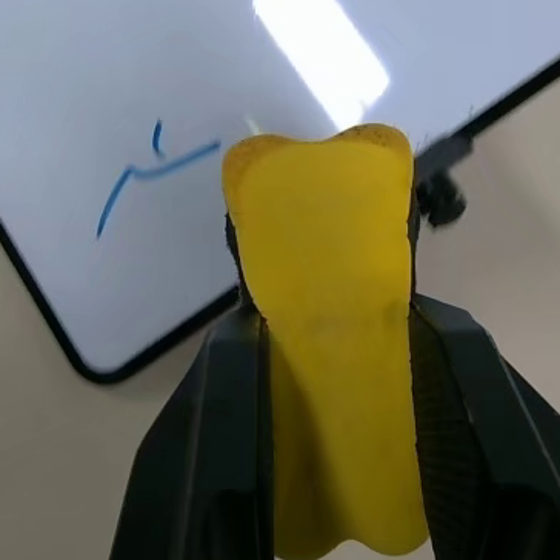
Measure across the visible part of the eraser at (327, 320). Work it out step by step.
Physical size ≈ 6.1 cm
Edges: (315, 140), (342, 542)
Apparent size = sqrt((342 - 315)^2 + (542 - 140)^2) = 403 px
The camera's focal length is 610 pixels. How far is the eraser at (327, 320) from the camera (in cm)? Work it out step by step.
Distance = focal length * physical size / apparent size = 610 * 6.1 / 403 = 9.2 cm
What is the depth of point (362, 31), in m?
0.19
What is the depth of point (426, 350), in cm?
8.4
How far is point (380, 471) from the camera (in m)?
0.09
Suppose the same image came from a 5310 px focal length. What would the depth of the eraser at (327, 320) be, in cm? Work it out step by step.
Distance = focal length * physical size / apparent size = 5310 * 6.1 / 403 = 80.4 cm
